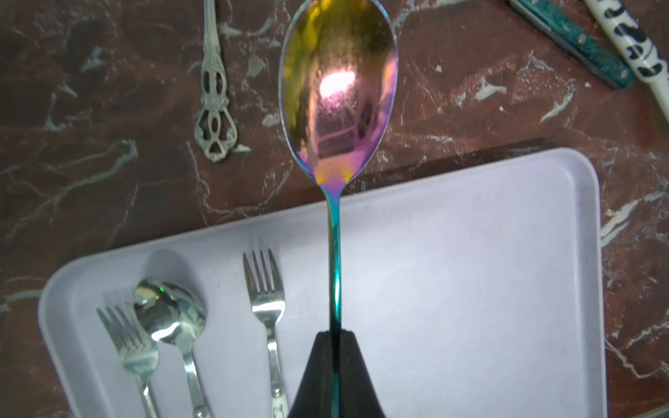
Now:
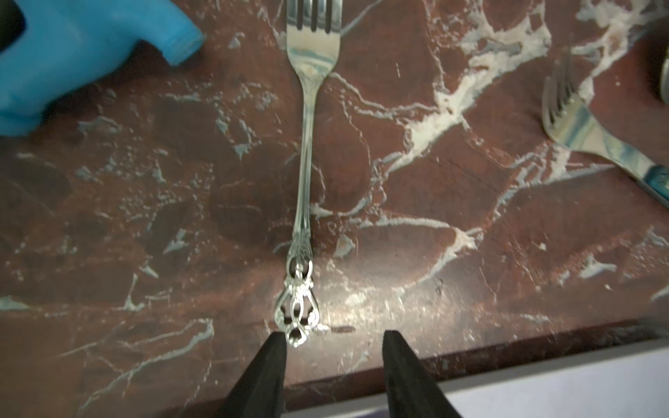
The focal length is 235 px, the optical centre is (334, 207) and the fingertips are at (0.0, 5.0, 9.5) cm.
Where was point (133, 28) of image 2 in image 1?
out of view
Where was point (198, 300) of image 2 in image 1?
[119, 121]
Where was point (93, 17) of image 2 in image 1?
out of view
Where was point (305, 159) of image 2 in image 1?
out of view
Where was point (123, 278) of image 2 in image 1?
[41, 97]
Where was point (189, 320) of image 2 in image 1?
[111, 141]
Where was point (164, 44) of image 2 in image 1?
out of view
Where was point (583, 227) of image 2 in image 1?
[472, 50]
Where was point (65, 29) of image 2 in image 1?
out of view
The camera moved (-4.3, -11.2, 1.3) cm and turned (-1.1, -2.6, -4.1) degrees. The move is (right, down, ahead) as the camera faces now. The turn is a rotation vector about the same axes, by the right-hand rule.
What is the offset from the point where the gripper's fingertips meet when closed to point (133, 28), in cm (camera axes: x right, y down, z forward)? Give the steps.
In image 1: out of view, so can't triangulate
Depth ≈ 9.6 cm
Right of the camera ≈ -8.2 cm
Down from the camera ≈ -6.9 cm
From the fingertips = (right, down, depth) - fingertips = (-8.2, -6.9, 9.6) - (0.0, 5.0, 9.5) = (-8.2, -11.9, 0.1) cm
Is that point where the fingertips would close? no
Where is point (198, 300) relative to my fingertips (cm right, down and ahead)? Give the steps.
In image 1: (119, 121)
Lens distortion: small
Corrected for the turn = (119, 121) rotated by (1.1, 2.6, 4.1) degrees = (143, 105)
Disparity in y = 105 - 300 = -195 px
Pixels from centre = 105 - 207 = -102 px
Depth = (focal length · move down - pixels from centre · move ahead) / disparity = (235 · (-11.2) - (-102) · 1.3) / (-195) = (-2632 - (-132.6)) / (-195) = -2499.4 / (-195) = 12.8 cm
Right of the camera ≈ -7.4 cm
Down from the camera ≈ 4.8 cm
From the fingertips = (right, down, depth) - fingertips = (-7.4, 4.8, 12.8) - (0.0, 5.0, 9.5) = (-7.4, -0.2, 3.3) cm
Is that point where the fingertips would close? no
